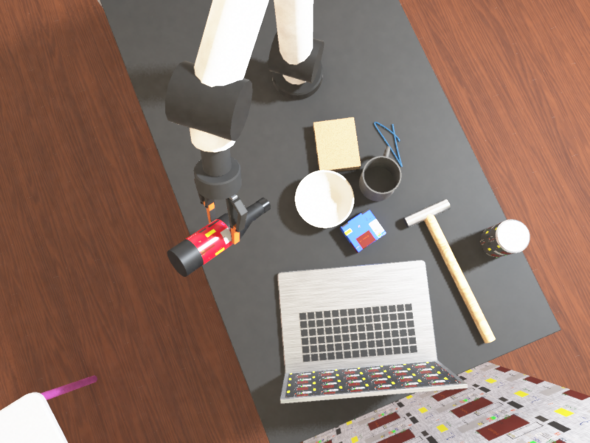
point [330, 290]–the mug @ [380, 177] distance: 12 inches
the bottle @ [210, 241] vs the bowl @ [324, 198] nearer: The bottle
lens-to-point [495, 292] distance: 47 inches
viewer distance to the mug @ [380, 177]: 49 inches
